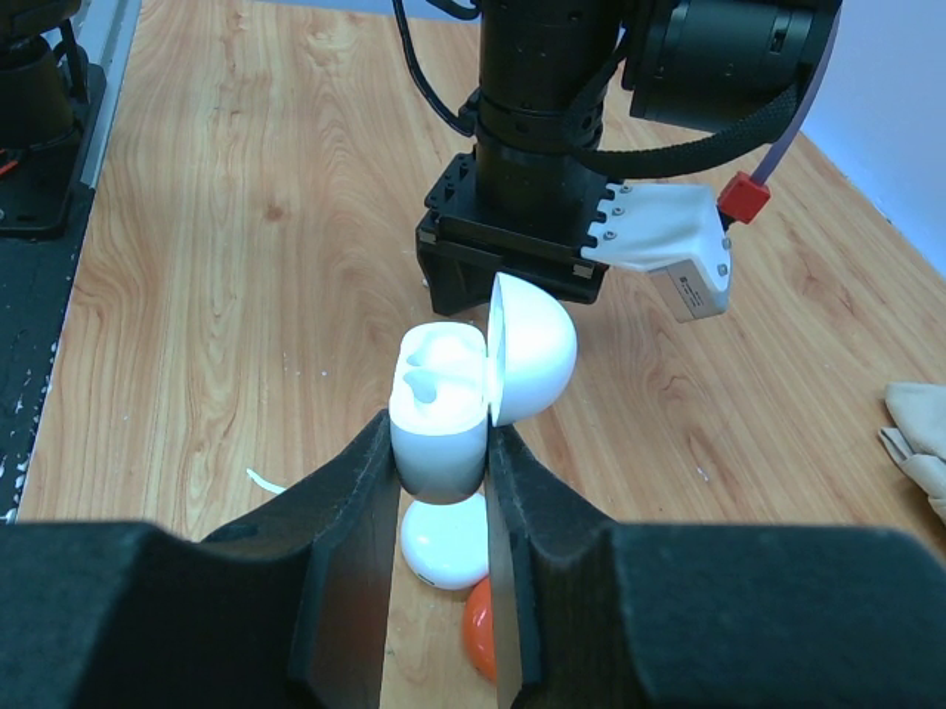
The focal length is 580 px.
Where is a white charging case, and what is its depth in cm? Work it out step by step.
Position in the image: (461, 383)
Endpoints: (396, 462), (546, 293)
Size in pixels = √((546 - 396)² + (462 - 293)²) = 226 px
Actual size ≈ 4.8 cm
Depth = focal length · actual size / size in pixels = 580 · 4.8 / 226 = 12.3 cm
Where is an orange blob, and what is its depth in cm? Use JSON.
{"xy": [478, 613], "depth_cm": 24.9}
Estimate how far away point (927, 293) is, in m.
0.510
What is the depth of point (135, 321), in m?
0.328
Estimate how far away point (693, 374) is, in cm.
39.2
